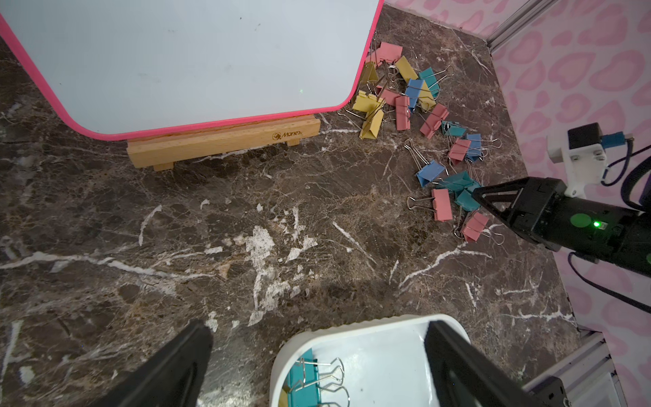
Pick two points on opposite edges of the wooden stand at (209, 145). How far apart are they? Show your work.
Actual span: about 18.7 cm
Opposite edges: (129, 157), (319, 130)
Span in the image = sqrt((319 - 129)^2 + (157 - 130)^2) = 192 px
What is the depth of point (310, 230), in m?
0.299
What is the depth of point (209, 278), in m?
0.244
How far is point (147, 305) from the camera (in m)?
0.220
